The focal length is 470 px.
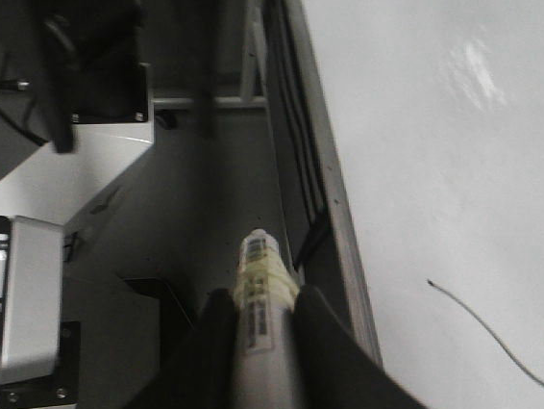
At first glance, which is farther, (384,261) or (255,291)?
(384,261)

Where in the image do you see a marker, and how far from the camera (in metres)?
(259, 255), 0.127 metres

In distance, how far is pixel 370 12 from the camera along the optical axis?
0.453 metres

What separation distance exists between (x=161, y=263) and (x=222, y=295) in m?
1.281

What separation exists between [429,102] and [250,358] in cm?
35.1

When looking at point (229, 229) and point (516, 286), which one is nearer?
point (516, 286)

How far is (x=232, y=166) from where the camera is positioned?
145.9cm

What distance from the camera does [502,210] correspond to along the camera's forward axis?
13.09 inches

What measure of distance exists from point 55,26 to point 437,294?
38.1 centimetres

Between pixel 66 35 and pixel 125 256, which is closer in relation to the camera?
pixel 66 35

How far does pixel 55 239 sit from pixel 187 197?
1.211 m

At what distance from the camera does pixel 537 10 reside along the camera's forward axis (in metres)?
0.345

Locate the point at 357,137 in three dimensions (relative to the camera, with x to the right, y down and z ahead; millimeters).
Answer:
(78, -62, 432)

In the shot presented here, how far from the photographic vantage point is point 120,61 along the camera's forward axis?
1.525 ft

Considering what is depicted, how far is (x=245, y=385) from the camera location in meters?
0.079

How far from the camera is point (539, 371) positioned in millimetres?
297

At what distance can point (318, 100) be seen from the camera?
18.48 inches

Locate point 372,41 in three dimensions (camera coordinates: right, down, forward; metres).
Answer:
(0.095, -0.153, 0.445)
